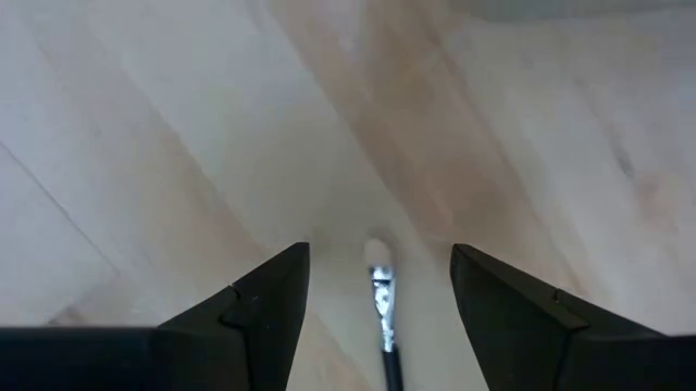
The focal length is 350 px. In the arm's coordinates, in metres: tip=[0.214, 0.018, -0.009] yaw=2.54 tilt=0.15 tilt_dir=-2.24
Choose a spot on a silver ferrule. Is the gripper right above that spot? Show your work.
Silver ferrule: at (381, 273)
Going straight down, the gripper lands at: (380, 249)
Error right in the picture ≈ 0.001 m
Error up in the picture ≈ -0.008 m
Picture right, in the arm's axes = (cos(yaw), sin(yaw)) = (cos(2.54), sin(2.54)) = (-0.824, 0.566)
Picture up, in the arm's axes = (-sin(yaw), cos(yaw)) = (-0.566, -0.824)
Move = error right × picture right + error up × picture up = 0.001 × (-0.824, 0.566) + (-0.008) × (-0.566, -0.824) = (0.004, 0.007) m
Target = tip + move = (0.214, 0.018) + (0.004, 0.007) = (0.218, 0.025) m
Distance to move = √(0.004² + 0.007²) = 0.008 m
Lined up (within 0.02 m)? 0.008 < 0.02, so yes
